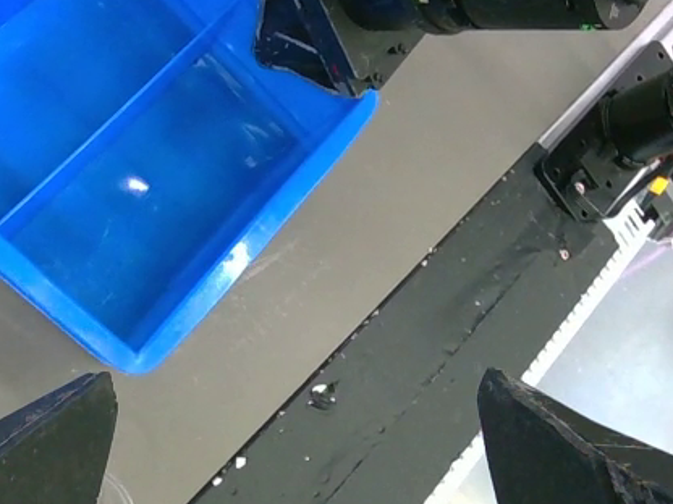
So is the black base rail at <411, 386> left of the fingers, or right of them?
right
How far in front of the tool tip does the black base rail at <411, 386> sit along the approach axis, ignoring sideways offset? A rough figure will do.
roughly 15 cm
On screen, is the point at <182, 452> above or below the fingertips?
below
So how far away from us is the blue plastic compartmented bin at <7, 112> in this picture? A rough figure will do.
roughly 34 cm
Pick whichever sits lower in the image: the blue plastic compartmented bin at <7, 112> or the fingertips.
the fingertips
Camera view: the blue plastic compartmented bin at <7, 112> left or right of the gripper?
left
